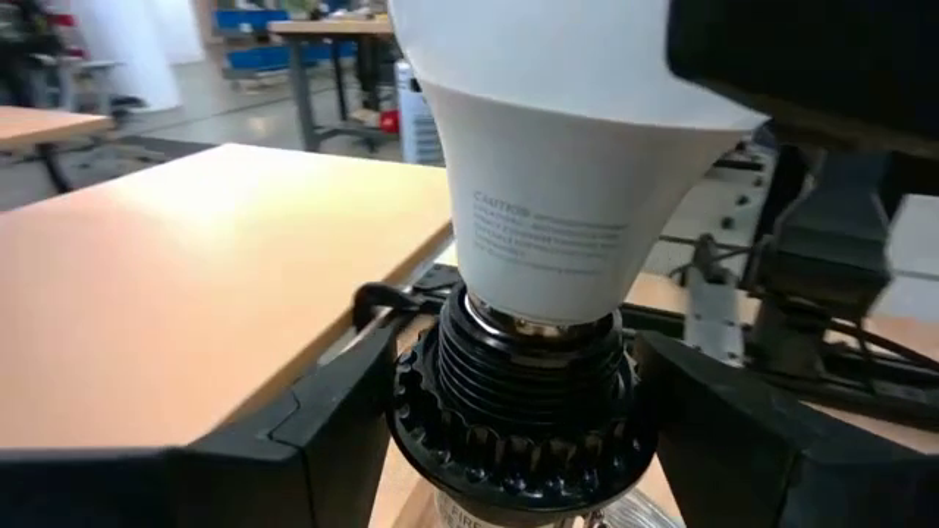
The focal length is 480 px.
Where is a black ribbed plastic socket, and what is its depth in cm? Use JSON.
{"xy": [523, 431], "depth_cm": 8.4}
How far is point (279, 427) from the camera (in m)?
0.063
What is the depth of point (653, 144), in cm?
5.5
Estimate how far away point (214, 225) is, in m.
0.808
